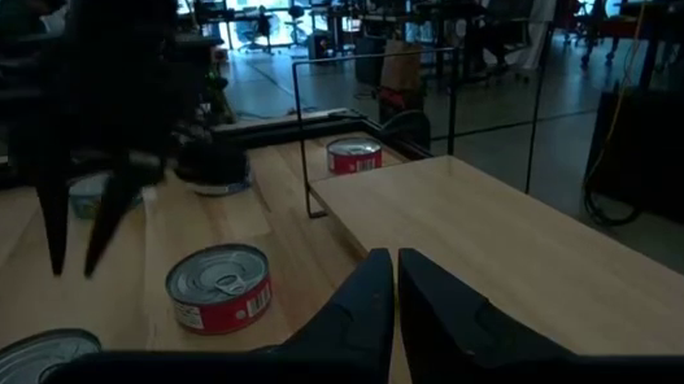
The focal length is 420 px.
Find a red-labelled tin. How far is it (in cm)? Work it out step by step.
Position in the image: (217, 287)
Opposite edges: (172, 299), (270, 279)
Size in the image = sqrt((270 - 172)**2 + (299 - 279)**2) = 100 px
Real size ~ 7.7 cm
Distance from the camera = focal length * real size / size in the image = 420 * 7.7 / 100 = 32.3 cm
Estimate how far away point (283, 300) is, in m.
0.371
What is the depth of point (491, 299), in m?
0.295
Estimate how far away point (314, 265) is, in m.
0.417
